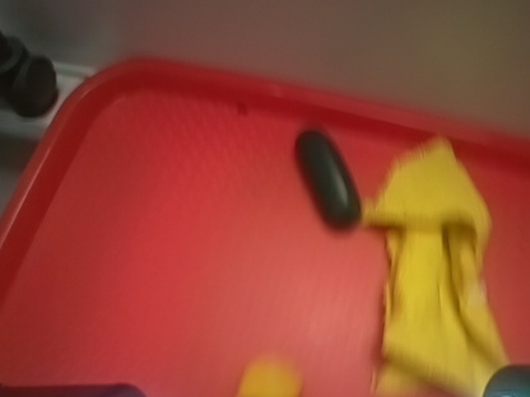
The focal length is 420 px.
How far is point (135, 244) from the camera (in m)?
0.260
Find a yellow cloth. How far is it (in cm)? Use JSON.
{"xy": [442, 339], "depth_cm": 23.2}
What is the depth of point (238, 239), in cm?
26.2
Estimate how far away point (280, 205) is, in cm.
26.9
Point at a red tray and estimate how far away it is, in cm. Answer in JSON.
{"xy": [162, 253], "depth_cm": 25.9}
